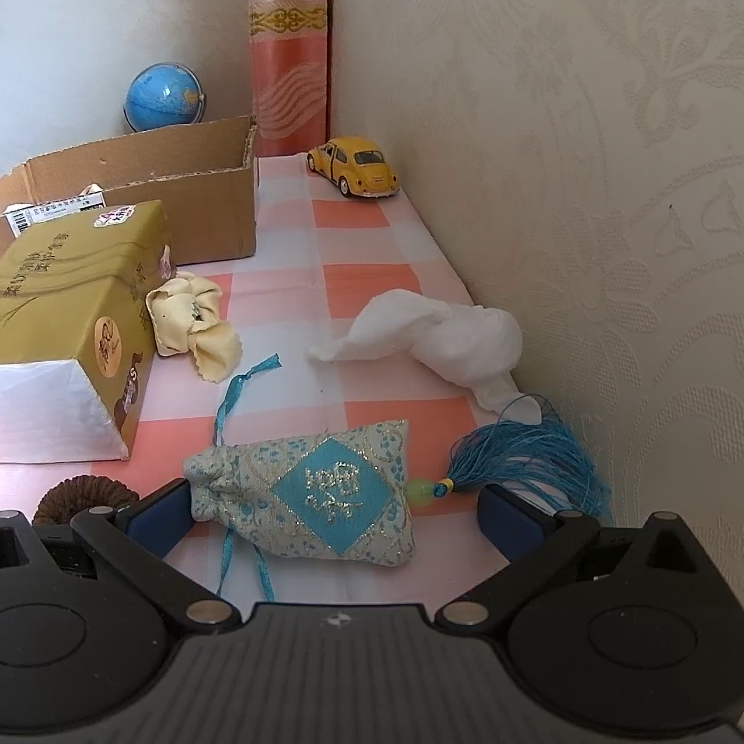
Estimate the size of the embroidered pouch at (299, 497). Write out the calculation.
Actual span ~ 6.2 cm
Edge pixels: (191, 504), (404, 492)
Apparent span = sqrt((404 - 191)**2 + (504 - 492)**2) = 213 px
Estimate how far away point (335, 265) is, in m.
0.264
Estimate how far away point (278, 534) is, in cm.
11.5
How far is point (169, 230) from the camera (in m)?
0.242
